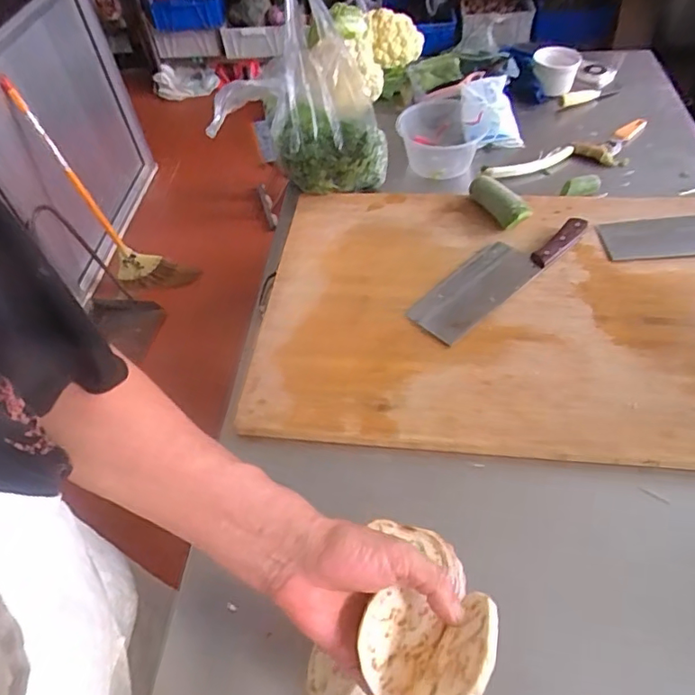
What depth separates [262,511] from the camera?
0.383 meters

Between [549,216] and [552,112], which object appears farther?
[552,112]

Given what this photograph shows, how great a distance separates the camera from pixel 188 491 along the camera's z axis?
38.3 cm

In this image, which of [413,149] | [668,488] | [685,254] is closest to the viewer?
[668,488]

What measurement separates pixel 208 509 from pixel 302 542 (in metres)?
0.070

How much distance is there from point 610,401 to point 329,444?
0.360 metres

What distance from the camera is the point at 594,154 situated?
1036 millimetres

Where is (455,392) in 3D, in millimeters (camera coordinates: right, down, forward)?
(141, 58, 709)

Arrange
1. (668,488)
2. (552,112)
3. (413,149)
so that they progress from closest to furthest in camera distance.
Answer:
(668,488), (413,149), (552,112)

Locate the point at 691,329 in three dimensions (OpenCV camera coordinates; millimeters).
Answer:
(473, -25, 748)

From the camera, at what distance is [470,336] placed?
76.1cm

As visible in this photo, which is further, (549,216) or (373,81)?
(373,81)

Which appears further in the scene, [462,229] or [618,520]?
[462,229]

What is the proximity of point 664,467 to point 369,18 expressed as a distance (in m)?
1.106

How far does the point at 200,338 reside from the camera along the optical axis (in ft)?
7.149

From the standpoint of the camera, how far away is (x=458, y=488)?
0.679 meters

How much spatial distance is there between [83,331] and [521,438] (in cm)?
51.0

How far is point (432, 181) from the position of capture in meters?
1.084

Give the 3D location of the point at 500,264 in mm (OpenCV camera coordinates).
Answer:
(235, -128, 839)

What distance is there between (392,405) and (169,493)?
14.44 inches

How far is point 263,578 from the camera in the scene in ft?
1.250

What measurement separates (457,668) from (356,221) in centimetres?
74.5

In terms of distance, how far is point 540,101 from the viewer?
1223 mm
